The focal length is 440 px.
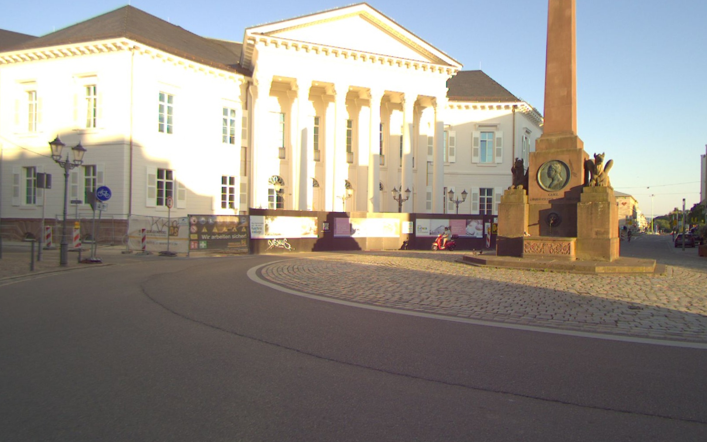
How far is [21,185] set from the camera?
1281 inches

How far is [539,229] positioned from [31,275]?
15861 millimetres

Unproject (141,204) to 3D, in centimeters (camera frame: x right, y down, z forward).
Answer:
(-1459, -110, 3070)

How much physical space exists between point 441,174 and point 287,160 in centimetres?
1496

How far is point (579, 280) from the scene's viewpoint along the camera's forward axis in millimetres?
10338

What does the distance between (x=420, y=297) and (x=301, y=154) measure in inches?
1047

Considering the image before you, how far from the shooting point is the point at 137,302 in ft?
26.0

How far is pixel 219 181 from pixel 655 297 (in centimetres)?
3187

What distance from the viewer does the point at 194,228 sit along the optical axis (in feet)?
74.7

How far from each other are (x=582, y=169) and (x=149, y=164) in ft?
90.5

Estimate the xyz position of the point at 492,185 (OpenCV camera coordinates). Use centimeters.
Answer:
(1339, -330, 4162)

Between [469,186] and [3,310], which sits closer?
[3,310]

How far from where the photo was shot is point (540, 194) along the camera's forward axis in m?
15.2

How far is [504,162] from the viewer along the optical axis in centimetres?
4154

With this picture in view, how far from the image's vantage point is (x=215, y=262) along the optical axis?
16655 millimetres

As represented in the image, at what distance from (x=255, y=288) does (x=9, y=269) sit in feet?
31.3

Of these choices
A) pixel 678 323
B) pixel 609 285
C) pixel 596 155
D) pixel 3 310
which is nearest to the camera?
pixel 678 323

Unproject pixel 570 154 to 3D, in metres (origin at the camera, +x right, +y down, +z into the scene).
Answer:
(7.38, -2.17, 14.56)

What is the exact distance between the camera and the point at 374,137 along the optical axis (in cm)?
3537

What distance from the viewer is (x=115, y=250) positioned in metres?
23.9

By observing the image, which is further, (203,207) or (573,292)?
(203,207)

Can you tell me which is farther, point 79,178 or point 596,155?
point 79,178

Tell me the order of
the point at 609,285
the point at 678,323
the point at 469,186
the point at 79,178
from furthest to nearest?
the point at 469,186 → the point at 79,178 → the point at 609,285 → the point at 678,323
